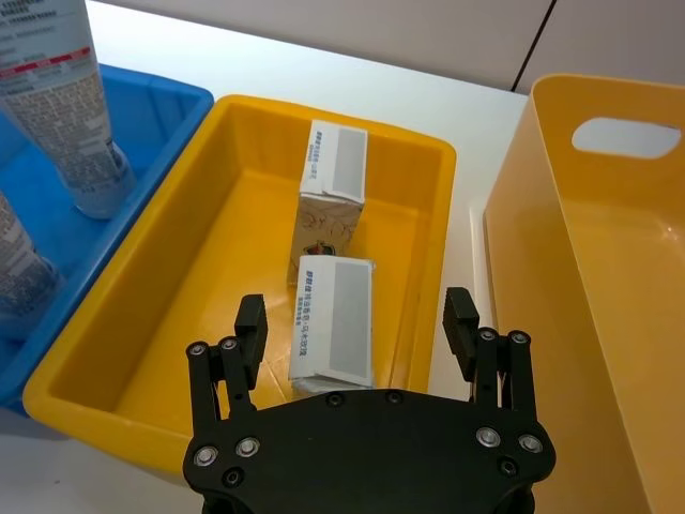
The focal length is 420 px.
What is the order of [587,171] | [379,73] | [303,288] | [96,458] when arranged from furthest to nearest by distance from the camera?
1. [379,73]
2. [587,171]
3. [96,458]
4. [303,288]

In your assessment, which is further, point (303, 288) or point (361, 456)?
point (303, 288)

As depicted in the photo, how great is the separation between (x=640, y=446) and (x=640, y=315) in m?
0.100

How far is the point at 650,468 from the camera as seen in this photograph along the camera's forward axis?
0.260 m

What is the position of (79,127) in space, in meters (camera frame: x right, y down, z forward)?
(-0.155, -0.075, 0.243)

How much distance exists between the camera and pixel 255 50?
44.9 cm

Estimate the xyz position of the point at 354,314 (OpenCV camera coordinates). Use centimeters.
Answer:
(0.4, 2.5, 18.0)

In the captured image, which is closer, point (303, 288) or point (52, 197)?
point (303, 288)

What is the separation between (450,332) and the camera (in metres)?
0.171

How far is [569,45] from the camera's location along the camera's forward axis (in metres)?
0.408

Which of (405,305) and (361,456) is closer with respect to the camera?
(361,456)

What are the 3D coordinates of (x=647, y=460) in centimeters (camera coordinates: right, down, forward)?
(19.0, 12.9, 26.2)

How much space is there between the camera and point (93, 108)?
242 mm

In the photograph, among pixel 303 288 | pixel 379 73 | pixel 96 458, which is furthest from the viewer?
pixel 379 73

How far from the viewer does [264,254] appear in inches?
12.24

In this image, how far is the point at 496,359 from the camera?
148 millimetres

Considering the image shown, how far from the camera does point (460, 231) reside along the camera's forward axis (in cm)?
34.8

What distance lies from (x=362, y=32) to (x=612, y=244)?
32.1cm

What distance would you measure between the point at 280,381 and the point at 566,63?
0.414m

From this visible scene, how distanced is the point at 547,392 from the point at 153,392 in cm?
22.2

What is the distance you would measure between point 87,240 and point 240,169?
0.125m

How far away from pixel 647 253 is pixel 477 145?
0.173 meters

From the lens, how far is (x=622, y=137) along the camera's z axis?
1.427ft
